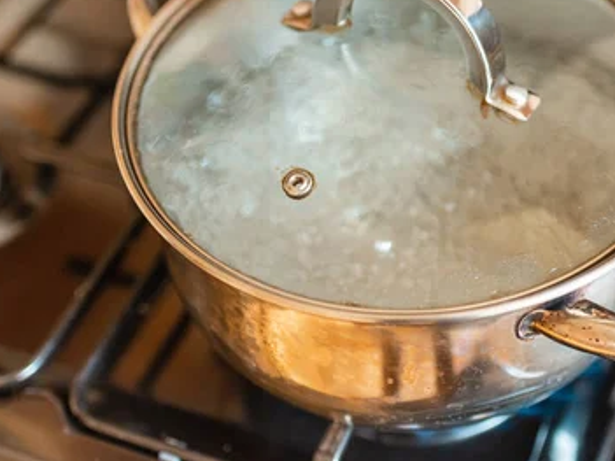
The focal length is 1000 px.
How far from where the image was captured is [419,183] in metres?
0.51

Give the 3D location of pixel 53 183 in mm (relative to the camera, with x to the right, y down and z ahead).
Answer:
(-184, -35, 748)

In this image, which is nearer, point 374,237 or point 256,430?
point 374,237

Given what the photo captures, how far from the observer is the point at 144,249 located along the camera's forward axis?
0.70 metres

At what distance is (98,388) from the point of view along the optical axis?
1.98ft

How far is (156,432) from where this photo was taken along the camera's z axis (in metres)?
0.58

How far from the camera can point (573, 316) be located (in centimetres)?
43

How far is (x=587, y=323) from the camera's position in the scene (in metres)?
0.43

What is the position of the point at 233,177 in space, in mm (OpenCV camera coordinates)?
(-38, -27, 523)

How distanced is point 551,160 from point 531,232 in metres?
0.05

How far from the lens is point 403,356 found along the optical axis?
45 cm

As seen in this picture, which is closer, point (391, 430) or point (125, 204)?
point (391, 430)

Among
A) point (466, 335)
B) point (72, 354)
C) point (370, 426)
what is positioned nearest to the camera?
point (466, 335)

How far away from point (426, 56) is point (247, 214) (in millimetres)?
143

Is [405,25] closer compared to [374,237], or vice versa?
[374,237]

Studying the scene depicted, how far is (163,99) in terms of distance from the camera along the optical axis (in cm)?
56

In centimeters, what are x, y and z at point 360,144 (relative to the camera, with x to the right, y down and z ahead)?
(3, -4, 52)

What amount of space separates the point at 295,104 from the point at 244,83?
4 centimetres

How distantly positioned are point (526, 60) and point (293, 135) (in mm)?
139

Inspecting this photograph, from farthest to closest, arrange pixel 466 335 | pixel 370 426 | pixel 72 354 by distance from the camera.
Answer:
pixel 72 354 → pixel 370 426 → pixel 466 335

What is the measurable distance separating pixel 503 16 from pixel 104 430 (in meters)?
0.32

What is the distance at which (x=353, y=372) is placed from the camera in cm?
47

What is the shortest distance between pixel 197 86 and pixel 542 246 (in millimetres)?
215
